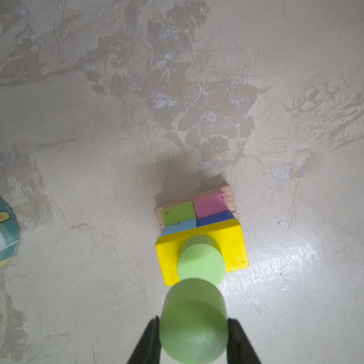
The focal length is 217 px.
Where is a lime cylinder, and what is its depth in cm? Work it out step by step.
Pixel: (200, 264)
Endpoints: (179, 256), (224, 263)
Apparent size = sqrt((224 - 179)^2 + (263 - 256)^2) = 46 px
Physical size: about 2.8 cm
Depth = focal length * physical size / apparent size = 217 * 2.8 / 46 = 13.2 cm
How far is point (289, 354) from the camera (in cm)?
24.4
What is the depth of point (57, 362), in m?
0.244
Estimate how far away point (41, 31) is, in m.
0.201
